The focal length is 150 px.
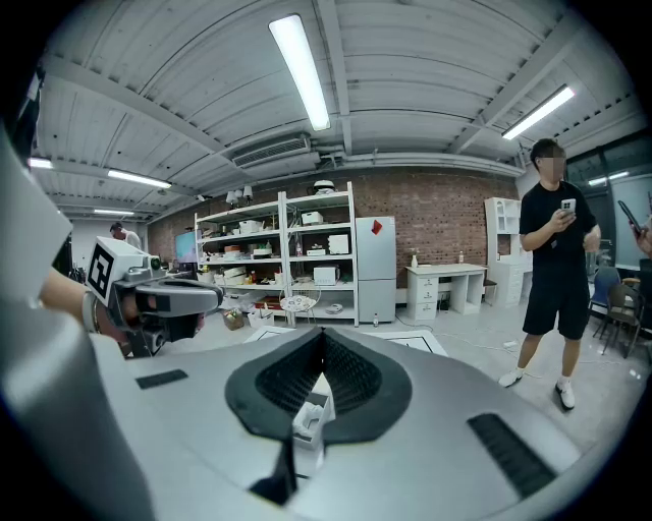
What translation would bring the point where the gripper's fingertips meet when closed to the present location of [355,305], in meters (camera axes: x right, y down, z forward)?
(0.409, 0.625, 1.928)

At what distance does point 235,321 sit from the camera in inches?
80.67

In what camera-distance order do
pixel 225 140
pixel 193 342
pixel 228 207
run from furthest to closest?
pixel 228 207 → pixel 225 140 → pixel 193 342

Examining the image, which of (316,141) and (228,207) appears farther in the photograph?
(228,207)

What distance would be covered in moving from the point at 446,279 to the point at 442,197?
58.09 inches

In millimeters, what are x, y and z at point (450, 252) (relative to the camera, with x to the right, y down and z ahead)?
(2290, -64, 2368)

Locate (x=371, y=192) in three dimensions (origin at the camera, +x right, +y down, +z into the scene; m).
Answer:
(0.806, -1.125, 2.547)

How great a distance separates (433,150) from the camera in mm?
2226

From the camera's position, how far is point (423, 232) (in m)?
2.444

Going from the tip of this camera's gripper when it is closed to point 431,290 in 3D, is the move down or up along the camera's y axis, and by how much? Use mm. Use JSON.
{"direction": "down", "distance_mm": 448}

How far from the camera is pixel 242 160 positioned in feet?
6.826

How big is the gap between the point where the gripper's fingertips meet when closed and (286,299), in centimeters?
203.3

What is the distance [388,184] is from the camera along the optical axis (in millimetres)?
2480

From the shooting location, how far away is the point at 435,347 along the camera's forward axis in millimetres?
451

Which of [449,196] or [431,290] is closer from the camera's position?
[431,290]

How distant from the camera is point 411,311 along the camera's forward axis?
2249mm

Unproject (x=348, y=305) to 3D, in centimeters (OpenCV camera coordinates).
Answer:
(36.4, 77.6, 233.3)

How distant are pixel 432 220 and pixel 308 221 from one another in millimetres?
2167

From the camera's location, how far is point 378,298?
205.0cm

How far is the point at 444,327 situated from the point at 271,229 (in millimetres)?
3019

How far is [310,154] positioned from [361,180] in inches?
39.87

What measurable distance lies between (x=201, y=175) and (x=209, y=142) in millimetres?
1413

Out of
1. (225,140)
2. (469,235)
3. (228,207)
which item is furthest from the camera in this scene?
(228,207)

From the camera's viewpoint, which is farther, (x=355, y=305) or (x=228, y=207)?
(x=228, y=207)

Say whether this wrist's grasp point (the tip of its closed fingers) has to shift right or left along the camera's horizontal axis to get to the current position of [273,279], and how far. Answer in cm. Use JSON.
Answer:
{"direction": "left", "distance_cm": 90.8}

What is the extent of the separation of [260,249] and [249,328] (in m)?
1.243

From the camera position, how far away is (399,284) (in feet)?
8.468
